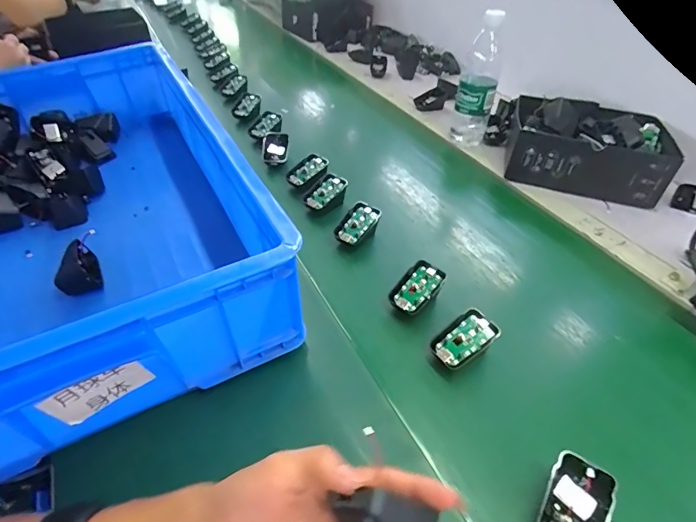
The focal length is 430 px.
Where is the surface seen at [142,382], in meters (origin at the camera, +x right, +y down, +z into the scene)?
(-0.187, 0.110, 0.386)

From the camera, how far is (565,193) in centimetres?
74.0

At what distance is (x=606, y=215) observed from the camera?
69.3 cm

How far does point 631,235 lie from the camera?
66.3 centimetres

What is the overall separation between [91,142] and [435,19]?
1099 millimetres

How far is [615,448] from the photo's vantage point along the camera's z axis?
1.629 ft

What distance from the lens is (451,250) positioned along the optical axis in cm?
60.6

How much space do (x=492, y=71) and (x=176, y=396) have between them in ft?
2.409

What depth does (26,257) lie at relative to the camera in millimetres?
563

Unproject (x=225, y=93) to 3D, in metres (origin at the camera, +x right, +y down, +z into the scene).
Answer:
(-0.288, -0.393, 1.000)

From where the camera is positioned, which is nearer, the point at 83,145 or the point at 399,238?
the point at 399,238

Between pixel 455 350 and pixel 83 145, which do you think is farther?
pixel 83 145

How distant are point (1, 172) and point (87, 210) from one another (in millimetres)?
168

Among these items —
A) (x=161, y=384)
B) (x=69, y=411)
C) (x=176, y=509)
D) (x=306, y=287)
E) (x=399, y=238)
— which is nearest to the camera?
(x=176, y=509)

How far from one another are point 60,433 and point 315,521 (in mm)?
245

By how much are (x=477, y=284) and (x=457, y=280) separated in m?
0.027

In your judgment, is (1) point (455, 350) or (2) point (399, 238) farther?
(2) point (399, 238)

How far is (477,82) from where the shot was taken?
783 mm

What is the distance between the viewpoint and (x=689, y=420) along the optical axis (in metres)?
0.484

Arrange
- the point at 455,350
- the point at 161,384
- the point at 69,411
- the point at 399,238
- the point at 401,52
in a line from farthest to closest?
the point at 401,52
the point at 399,238
the point at 455,350
the point at 161,384
the point at 69,411

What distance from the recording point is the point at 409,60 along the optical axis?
125.9 cm

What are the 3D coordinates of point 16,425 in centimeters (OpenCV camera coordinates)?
(-26.4, 13.1, 33.8)

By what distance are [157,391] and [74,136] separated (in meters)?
0.549
